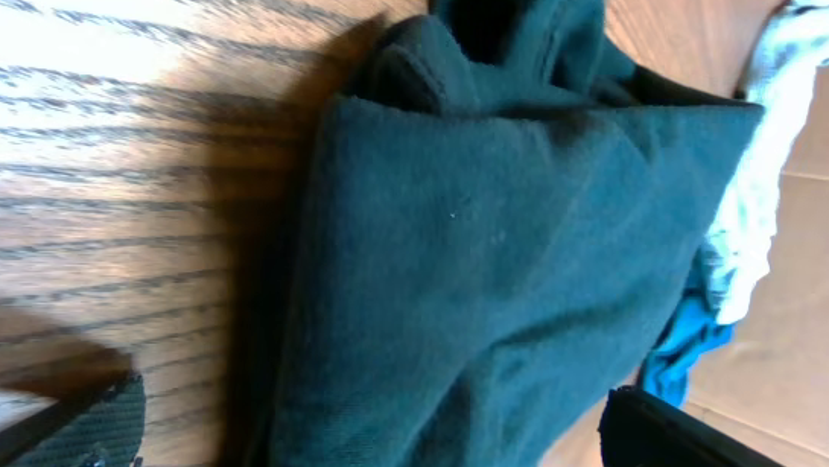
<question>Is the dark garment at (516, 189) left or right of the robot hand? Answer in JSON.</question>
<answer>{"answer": "right"}</answer>
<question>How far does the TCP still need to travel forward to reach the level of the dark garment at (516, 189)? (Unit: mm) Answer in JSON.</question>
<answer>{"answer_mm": 9}</answer>
